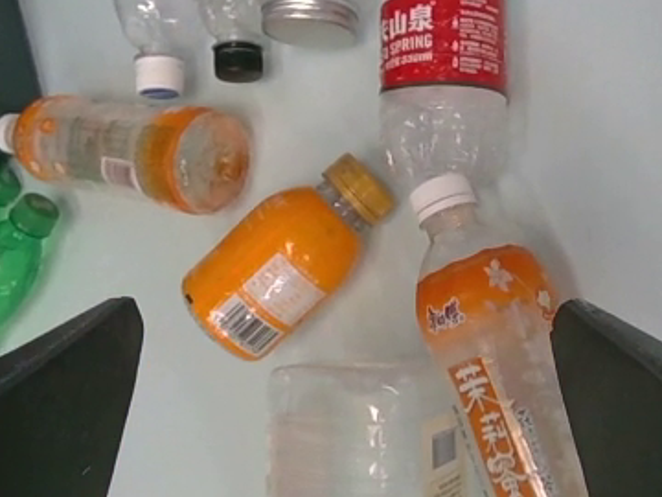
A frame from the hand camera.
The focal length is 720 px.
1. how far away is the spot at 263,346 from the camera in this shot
Approximately 15.1 inches.
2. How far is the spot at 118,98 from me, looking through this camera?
Approximately 21.0 inches.
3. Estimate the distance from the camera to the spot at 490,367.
Approximately 11.8 inches.
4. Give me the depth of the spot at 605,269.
Approximately 13.3 inches.
